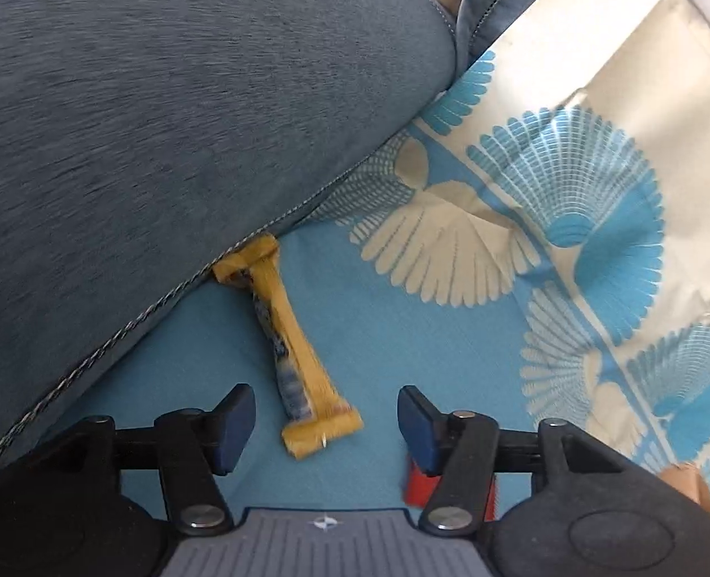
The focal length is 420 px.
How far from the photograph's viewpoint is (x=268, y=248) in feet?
0.77

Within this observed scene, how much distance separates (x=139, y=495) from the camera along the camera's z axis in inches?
5.67

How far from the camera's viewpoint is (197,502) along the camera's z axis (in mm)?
61

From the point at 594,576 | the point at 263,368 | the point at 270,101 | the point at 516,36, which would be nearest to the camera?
the point at 594,576

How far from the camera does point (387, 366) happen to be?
0.26 meters

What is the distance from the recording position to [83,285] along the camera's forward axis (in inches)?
3.51

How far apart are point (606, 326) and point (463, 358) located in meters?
0.20

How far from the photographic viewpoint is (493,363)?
328 millimetres

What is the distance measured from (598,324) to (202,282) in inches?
15.07

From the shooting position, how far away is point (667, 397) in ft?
1.35

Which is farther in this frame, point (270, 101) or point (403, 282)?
point (403, 282)

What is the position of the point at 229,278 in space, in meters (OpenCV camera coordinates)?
(-0.069, -0.006, 0.224)

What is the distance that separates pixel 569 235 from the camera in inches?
13.87

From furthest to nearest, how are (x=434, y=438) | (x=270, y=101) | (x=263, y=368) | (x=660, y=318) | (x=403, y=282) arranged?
1. (x=660, y=318)
2. (x=403, y=282)
3. (x=263, y=368)
4. (x=270, y=101)
5. (x=434, y=438)

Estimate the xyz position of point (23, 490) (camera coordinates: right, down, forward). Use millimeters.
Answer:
(-59, 37, 52)

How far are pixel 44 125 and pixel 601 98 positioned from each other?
1.385 ft

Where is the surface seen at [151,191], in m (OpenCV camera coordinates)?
(-0.051, -0.025, 0.095)

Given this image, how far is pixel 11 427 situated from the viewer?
96 mm

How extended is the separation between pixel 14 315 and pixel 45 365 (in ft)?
0.12

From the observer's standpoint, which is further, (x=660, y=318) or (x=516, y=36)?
(x=660, y=318)

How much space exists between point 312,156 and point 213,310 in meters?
0.10

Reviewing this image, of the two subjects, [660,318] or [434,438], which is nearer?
[434,438]

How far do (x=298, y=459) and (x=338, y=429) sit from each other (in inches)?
1.02
